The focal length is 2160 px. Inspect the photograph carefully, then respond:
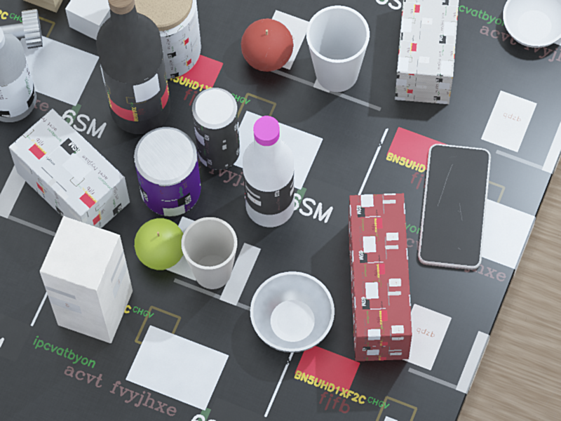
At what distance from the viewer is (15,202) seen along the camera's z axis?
2.662 m

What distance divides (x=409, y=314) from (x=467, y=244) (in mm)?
164

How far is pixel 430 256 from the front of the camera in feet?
8.592

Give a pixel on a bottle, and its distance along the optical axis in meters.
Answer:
[268, 175], 2.506 meters

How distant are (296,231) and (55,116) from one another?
1.063ft

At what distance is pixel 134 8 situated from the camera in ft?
8.045

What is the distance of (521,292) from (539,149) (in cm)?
82.2

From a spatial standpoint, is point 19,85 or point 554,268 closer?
point 19,85

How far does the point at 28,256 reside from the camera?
2.635 metres

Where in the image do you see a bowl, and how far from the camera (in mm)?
[534, 21], 2738 mm

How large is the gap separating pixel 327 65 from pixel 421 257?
258 millimetres

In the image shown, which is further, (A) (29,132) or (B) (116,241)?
(A) (29,132)

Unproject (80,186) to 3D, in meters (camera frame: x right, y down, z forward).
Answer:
(-0.238, -0.028, 2.579)

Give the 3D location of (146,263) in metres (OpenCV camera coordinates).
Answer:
(-0.160, 0.063, 2.594)

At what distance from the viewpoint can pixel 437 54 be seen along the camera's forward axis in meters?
2.638

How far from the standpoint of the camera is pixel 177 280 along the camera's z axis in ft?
8.599

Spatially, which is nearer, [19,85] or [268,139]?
[268,139]

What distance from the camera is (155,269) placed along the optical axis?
2626 mm

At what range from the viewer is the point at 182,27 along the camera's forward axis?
8.549ft
